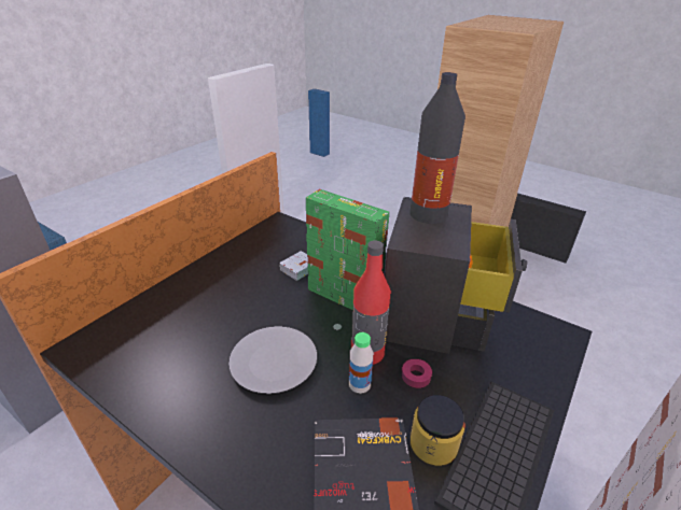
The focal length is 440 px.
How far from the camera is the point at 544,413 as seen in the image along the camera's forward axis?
876mm

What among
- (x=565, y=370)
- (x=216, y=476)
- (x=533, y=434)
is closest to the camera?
(x=216, y=476)

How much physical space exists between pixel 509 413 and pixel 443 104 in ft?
2.050

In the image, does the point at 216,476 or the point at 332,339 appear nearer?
the point at 216,476

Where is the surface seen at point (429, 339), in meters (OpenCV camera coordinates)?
(0.205, 0.196, 1.016)

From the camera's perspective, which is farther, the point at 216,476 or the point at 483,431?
the point at 483,431

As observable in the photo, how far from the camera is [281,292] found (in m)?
1.200

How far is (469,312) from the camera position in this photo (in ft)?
3.684

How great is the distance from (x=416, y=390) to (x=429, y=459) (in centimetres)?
16.8

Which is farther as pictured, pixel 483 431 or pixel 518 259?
pixel 518 259

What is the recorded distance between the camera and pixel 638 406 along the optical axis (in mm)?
1835

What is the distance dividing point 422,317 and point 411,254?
17.1 cm

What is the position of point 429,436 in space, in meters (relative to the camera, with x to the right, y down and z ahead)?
(0.154, 0.316, 0.764)

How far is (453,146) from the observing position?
0.893 meters

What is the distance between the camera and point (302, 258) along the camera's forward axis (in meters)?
1.284

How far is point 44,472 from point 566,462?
1.891m

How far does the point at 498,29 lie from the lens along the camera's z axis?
5.394 ft

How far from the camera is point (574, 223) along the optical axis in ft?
8.282

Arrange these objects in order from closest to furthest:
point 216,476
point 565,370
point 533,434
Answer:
point 216,476 → point 533,434 → point 565,370

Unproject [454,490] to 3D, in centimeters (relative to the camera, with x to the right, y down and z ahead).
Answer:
(19.4, 40.2, 74.9)

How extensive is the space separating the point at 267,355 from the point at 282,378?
76mm

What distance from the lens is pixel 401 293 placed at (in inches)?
37.87

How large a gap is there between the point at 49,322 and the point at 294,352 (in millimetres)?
563
